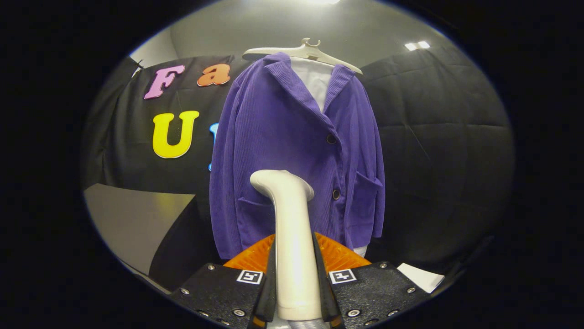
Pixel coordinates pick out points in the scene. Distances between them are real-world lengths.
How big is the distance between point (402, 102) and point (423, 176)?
0.46 meters

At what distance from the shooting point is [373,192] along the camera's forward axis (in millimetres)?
331

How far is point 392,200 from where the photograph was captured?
2.204 feet

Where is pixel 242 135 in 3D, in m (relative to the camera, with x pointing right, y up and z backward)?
(-0.100, 0.076, -0.259)

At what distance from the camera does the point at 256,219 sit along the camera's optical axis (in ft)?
0.89

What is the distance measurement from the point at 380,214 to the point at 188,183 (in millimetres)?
926

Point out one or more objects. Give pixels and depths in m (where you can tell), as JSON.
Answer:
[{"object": "white hanger", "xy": [305, 51]}, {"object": "white shirt", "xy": [315, 82], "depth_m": 0.311}, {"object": "patch pocket", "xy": [365, 201], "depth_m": 0.330}]

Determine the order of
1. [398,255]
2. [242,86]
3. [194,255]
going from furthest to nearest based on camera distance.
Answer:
[398,255], [242,86], [194,255]

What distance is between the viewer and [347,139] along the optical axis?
1.046 ft

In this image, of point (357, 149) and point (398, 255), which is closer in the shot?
point (357, 149)

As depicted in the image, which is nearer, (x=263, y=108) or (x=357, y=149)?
(x=263, y=108)

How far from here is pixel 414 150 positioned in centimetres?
55.5

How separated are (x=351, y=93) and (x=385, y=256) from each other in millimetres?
967

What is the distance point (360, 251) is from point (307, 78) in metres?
0.56

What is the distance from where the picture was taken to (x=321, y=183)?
30.6cm

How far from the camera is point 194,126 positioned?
2.259 ft

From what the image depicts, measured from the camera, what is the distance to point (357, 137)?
31.4cm

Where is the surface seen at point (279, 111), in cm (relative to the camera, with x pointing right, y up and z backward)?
(-3.3, 13.6, -28.0)
